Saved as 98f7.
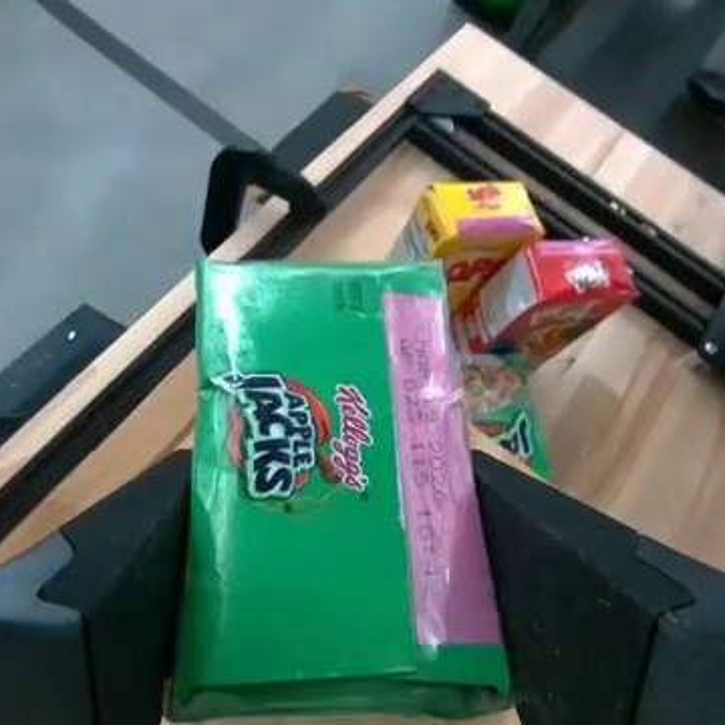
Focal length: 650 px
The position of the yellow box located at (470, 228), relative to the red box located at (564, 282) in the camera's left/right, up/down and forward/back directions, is 57 millimeters to the left, 35 millimeters up and 6 millimeters forward.
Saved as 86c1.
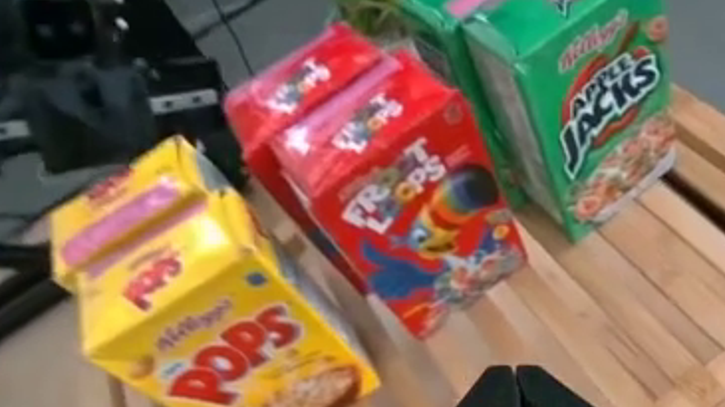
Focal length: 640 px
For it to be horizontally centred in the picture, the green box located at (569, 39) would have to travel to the left.
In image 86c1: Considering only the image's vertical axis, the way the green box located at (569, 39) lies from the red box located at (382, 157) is up.
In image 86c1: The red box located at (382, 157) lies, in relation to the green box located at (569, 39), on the left side of it in the image.
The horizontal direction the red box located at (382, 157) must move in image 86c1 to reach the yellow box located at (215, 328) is left.
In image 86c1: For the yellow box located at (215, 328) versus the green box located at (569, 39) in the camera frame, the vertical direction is down.
